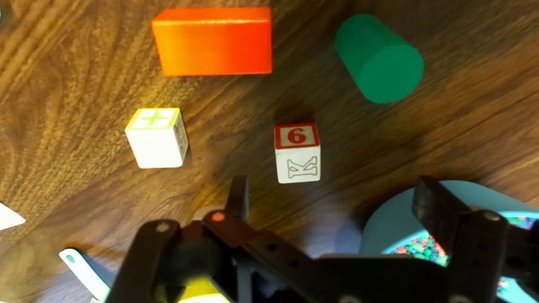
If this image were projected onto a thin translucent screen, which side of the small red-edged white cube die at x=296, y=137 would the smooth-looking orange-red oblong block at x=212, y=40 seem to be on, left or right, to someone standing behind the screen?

Right.

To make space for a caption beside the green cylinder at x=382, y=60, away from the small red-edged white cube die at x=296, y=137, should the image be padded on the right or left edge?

Right.

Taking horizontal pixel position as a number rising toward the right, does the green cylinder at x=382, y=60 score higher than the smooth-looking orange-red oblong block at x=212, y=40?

Yes.

